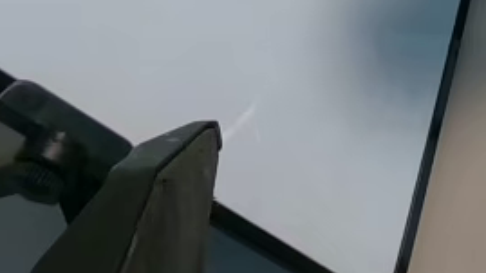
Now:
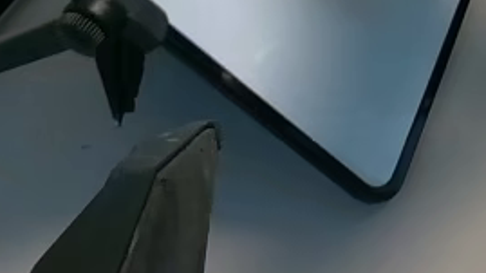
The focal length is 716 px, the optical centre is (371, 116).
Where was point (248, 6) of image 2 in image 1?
[221, 116]
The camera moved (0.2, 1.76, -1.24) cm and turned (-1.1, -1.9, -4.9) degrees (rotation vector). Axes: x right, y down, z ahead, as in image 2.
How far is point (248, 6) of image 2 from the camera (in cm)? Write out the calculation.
In image 1: (221, 116)
Lens distortion: small
Corrected for the turn = (221, 116) rotated by (1.1, 1.9, 4.9) degrees = (247, 91)
Parallax in y = 91 - 6 = 85 px
Pixels from centre = 91 - 116 = -25 px
Depth = (focal length * move down - pixels from centre * move ahead) / parallax = (716 * 1.76 - (-25) * (-1.24)) / 85 = (1260.16 - 31) / 85 = 1229.16 / 85 = 14.5 cm
